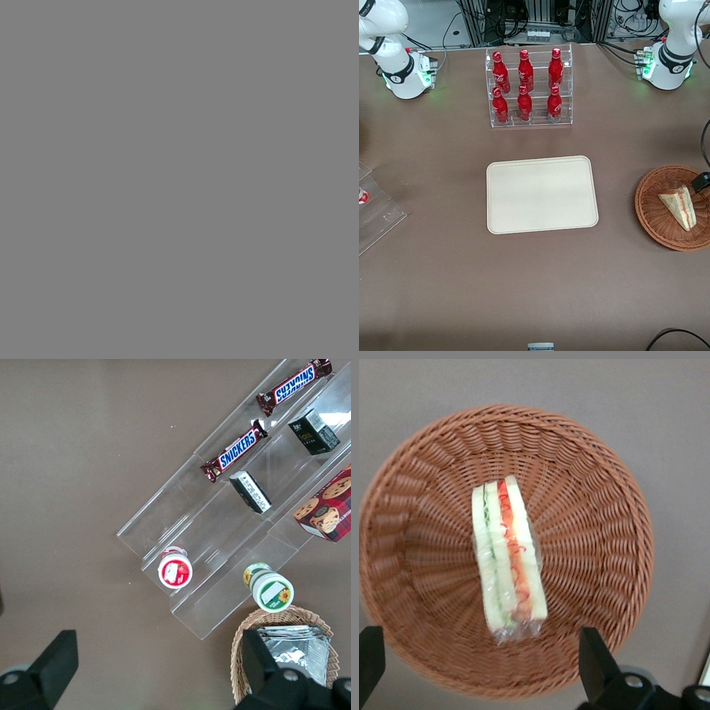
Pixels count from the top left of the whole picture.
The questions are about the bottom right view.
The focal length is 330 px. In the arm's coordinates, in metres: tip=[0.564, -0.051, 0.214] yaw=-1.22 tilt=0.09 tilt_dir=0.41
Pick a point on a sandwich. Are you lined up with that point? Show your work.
Sandwich: at (507, 560)
Going straight down, the gripper lands at: (493, 580)
Offset right in the picture ~ 0.011 m
Offset up in the picture ~ 0.014 m
Picture right, in the arm's axes = (cos(yaw), sin(yaw)) = (cos(-1.22), sin(-1.22)) = (0.344, -0.939)
Picture up, in the arm's axes = (-sin(yaw), cos(yaw)) = (0.939, 0.344)
Move = offset right * picture right + offset up * picture up = 0.011 * (0.344, -0.939) + 0.014 * (0.939, 0.344) = (0.017, -0.006) m
Goal = tip + move = (0.564, -0.051) + (0.017, -0.006) = (0.581, -0.057) m
Distance to move = sqrt(0.017**2 + (-0.006)**2) = 0.018 m
Lined up (within 0.02 m)? 0.018 < 0.02, so yes
